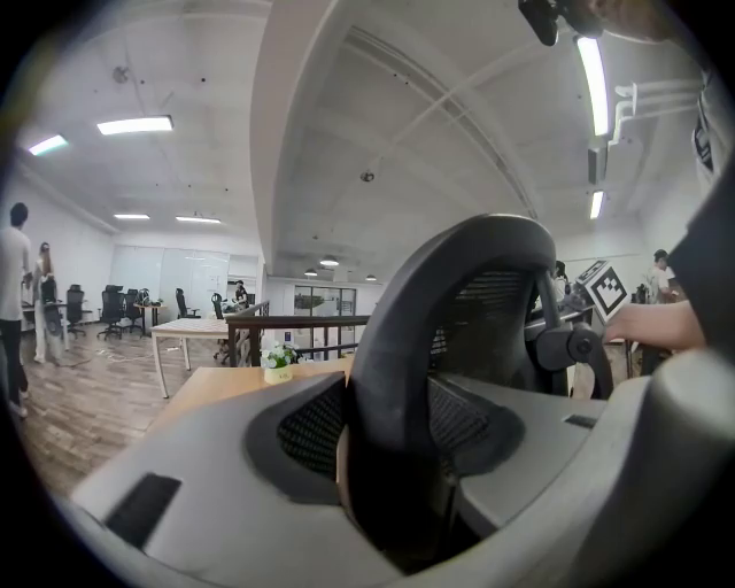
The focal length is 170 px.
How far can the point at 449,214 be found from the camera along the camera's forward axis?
14.192ft

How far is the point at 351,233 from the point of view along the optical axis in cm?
549.8

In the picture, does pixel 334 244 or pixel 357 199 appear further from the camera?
pixel 334 244

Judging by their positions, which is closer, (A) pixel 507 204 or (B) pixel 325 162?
(B) pixel 325 162

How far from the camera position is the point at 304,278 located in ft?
22.68

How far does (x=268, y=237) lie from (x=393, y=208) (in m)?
3.03

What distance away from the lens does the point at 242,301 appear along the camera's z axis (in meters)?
4.21

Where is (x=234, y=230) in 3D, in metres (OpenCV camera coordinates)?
(-4.155, -1.814, 4.210)

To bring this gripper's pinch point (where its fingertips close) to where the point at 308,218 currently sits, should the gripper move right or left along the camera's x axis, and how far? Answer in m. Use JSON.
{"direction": "left", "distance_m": 1.846}

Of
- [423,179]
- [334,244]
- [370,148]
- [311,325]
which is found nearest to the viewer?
[311,325]

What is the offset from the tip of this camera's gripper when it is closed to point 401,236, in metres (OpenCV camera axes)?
(0.934, -1.925, 5.603)

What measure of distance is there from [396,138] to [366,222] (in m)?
2.72

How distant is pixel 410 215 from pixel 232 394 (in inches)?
194.70

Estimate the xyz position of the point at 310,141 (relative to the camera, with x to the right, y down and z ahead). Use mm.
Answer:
(-1010, -2390, 2172)

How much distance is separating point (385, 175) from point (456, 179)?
4.871 ft

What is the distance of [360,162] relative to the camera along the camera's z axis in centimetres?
271.3

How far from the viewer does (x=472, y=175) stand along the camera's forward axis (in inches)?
110.46

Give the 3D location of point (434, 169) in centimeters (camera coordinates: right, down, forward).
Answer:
(116.2, -232.2, 281.0)

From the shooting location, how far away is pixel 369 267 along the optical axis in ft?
24.66

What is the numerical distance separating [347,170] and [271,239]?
1.95 meters

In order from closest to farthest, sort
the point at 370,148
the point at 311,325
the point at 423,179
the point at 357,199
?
the point at 311,325 → the point at 370,148 → the point at 423,179 → the point at 357,199

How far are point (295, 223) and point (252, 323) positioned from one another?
455.1cm

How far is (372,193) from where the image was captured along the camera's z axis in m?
3.61

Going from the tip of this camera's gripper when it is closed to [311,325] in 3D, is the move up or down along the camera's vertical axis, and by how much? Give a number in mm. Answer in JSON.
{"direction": "down", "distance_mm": 205}

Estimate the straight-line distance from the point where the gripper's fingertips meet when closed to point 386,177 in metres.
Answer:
3.81

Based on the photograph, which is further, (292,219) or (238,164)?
(292,219)

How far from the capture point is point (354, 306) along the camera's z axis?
25.729 feet
